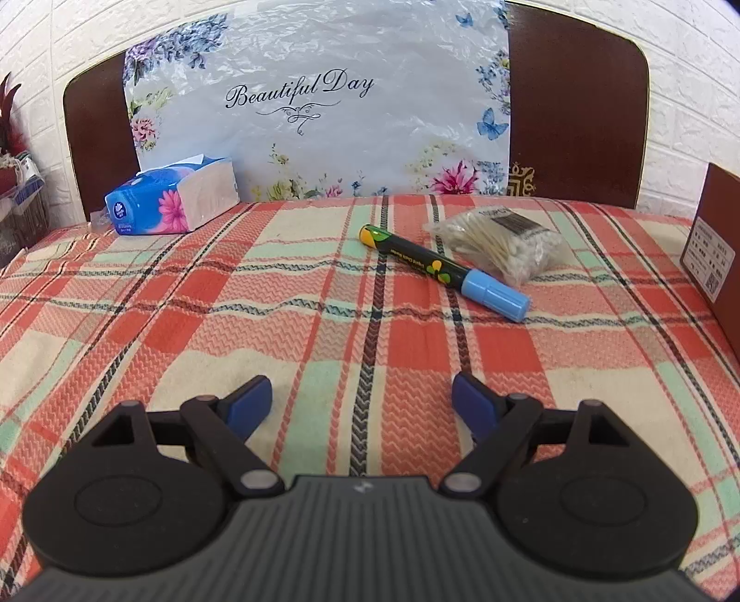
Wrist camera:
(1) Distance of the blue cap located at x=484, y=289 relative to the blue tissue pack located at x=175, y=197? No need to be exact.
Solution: 0.29 m
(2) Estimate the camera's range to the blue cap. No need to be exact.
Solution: 0.20 m
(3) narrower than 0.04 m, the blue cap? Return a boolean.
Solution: true
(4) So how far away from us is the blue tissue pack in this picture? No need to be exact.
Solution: 0.30 m
